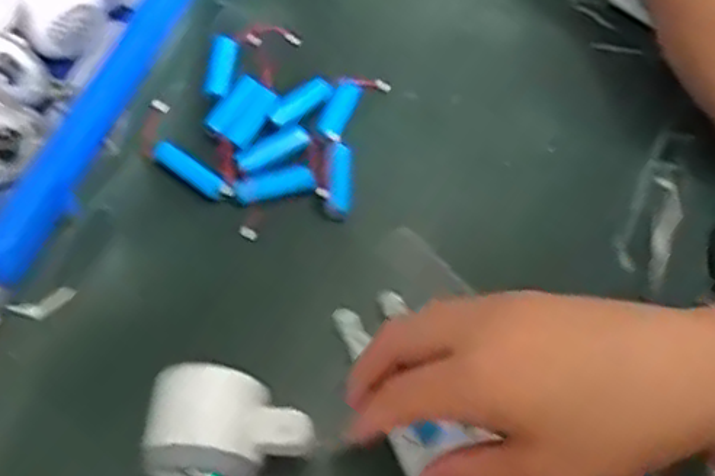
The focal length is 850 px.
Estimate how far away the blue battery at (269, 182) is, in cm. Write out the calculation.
Edges: (233, 192), (314, 177)
True span ≈ 5.3 cm
Apparent span = √((314 - 233)² + (192 - 177)²) = 82 px
Distance = focal length · true span / apparent span = 850 · 5.3 / 82 = 54.9 cm
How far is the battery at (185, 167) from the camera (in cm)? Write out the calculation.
Edges: (154, 146), (224, 195)
True span ≈ 5.5 cm
Apparent span = √((224 - 154)² + (195 - 146)²) = 85 px
Distance = focal length · true span / apparent span = 850 · 5.5 / 85 = 55.0 cm
